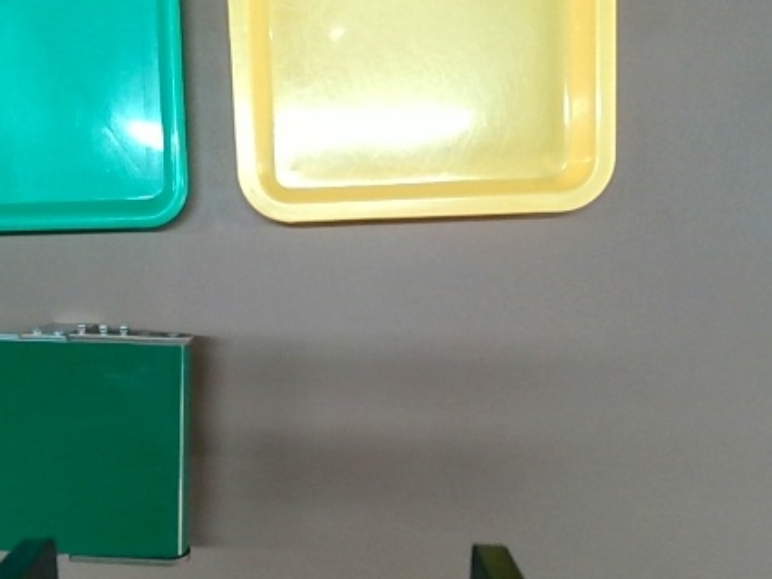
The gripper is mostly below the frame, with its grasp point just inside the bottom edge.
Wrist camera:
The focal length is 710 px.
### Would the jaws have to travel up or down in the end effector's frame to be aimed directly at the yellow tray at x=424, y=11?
To aim directly at the yellow tray at x=424, y=11, the end effector must shift, in its own frame, up.

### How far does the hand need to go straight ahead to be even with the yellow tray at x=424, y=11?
The approach-axis offset between the TCP and the yellow tray at x=424, y=11 is 14.6 inches.

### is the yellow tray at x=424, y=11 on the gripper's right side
yep

